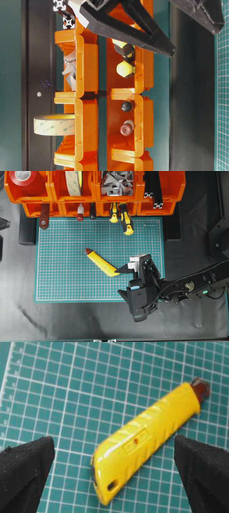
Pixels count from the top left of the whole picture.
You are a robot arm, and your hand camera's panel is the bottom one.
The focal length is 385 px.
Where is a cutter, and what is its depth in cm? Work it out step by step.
Location: (149, 436)
Endpoints: (131, 420), (159, 448)
Span in the image = sqrt((159 - 131)^2 + (448 - 420)^2) = 40 px
Real span ≈ 3.1 cm
Distance from the camera = focal length * real span / span in the image = 385 * 3.1 / 40 = 29.8 cm
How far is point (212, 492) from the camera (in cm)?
11.9
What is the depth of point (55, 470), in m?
0.288
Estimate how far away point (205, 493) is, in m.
0.132
